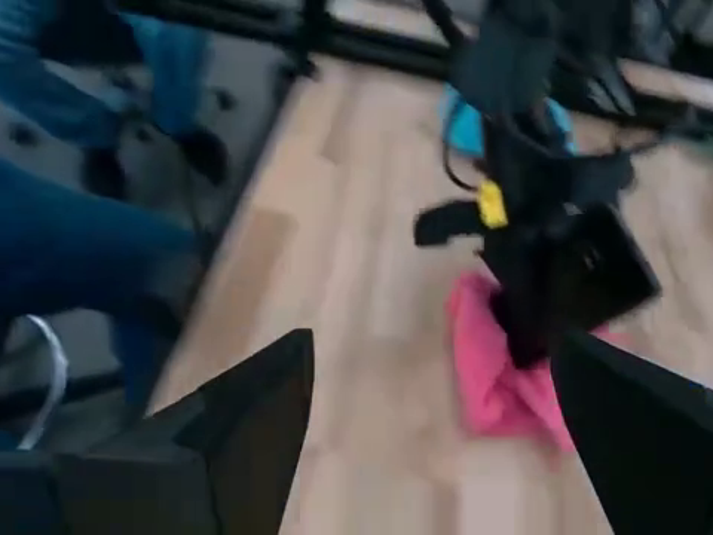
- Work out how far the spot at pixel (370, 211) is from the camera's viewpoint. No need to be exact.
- The camera is 507 millimeters from the spot at pixel (370, 211).
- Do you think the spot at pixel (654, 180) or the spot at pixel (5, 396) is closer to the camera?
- The spot at pixel (654, 180), it seems.
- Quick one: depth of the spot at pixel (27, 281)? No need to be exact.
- Close to 608 millimeters.
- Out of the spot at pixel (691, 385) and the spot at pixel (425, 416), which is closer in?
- That would be the spot at pixel (691, 385).
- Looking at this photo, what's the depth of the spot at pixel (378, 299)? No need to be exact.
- About 440 millimeters.
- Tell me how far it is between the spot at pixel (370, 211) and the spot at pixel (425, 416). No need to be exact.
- 222 millimeters
